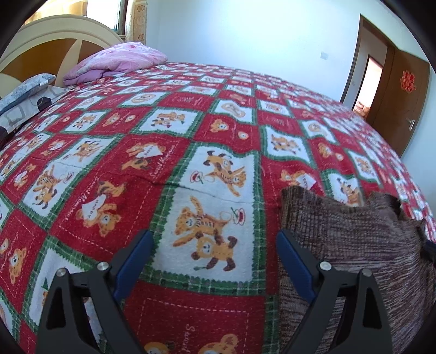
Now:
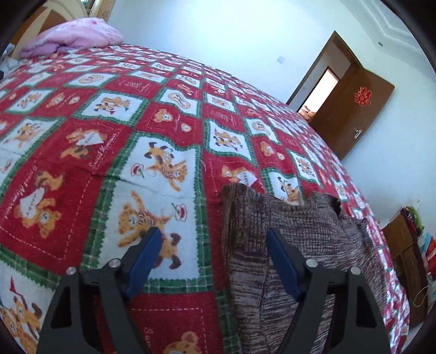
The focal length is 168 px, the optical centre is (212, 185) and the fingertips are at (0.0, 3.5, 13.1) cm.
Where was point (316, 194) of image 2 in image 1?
[376, 195]
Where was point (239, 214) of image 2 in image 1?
[292, 218]
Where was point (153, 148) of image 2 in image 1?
[212, 156]
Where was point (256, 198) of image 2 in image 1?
[314, 200]
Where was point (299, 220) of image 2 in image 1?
[358, 222]
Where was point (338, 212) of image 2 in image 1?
[398, 213]
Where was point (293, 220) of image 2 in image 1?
[352, 223]
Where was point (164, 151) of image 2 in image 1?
[223, 158]
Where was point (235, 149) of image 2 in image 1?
[293, 153]
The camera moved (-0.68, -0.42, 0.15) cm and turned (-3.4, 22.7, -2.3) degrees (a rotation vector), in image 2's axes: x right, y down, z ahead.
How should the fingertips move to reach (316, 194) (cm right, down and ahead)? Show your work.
In image 1: (376, 195)
Lens distortion: too large to triangulate
Estimated depth ~ 22.4 cm
Right of the camera ~ 16.1 cm
Down from the camera ~ 1.4 cm
From the fingertips = (right, down, depth) - fingertips = (16.1, 1.4, 22.4) - (0.0, 3.5, 13.1) = (16.1, -2.1, 9.3) cm
Is that point where the fingertips would close? no
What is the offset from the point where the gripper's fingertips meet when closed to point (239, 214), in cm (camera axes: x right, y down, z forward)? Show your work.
In image 1: (292, 218)
Lens distortion: too large to triangulate
Estimated depth ~ 12.5 cm
Right of the camera = (x - centre x) * depth / focal length = (239 - 212) * 12.5 / 168 = 2.0 cm
Down from the camera = (y - centre y) * depth / focal length = (214 - 185) * 12.5 / 168 = 2.2 cm
From the fingertips = (right, down, depth) - fingertips = (2.0, 2.2, 12.5) - (0.0, 3.5, 13.1) = (2.0, -1.3, -0.6) cm
Is that point where the fingertips would close? maybe
